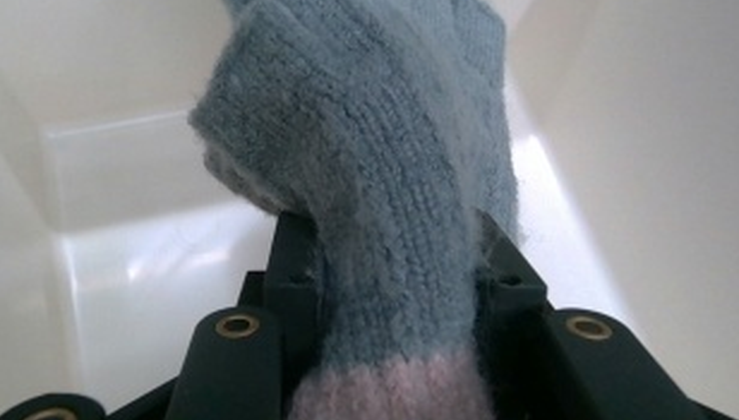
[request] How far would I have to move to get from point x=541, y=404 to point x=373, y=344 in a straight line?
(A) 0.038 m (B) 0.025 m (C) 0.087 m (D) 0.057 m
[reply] (B) 0.025 m
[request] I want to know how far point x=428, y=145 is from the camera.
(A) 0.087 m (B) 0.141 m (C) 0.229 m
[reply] (A) 0.087 m
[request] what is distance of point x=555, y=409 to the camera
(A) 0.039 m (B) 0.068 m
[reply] (B) 0.068 m
